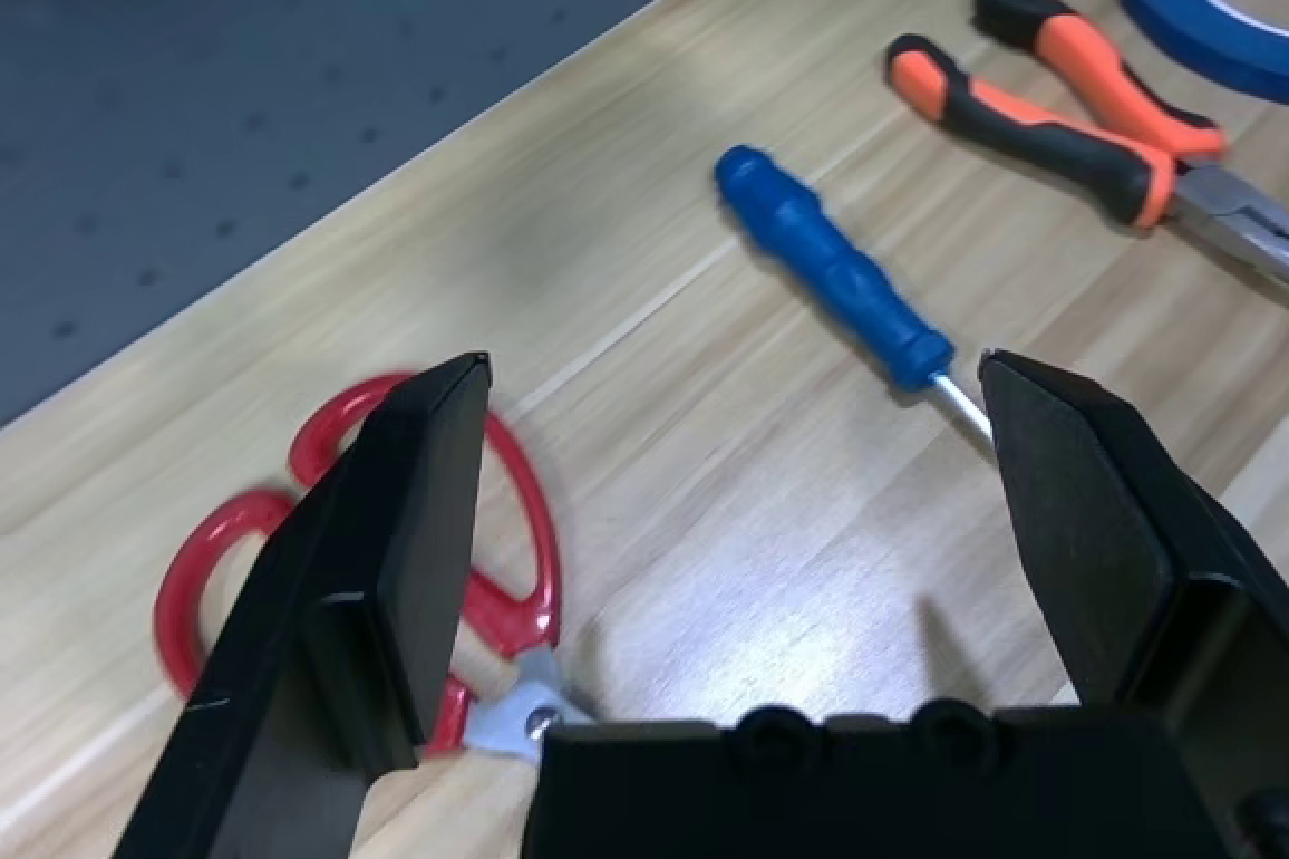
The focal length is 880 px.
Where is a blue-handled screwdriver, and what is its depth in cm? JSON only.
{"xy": [781, 213], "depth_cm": 25.3}
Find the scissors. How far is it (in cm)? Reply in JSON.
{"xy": [507, 724], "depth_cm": 19.1}
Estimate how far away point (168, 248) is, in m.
0.240
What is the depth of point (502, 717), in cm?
19.2
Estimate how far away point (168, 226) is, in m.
0.236
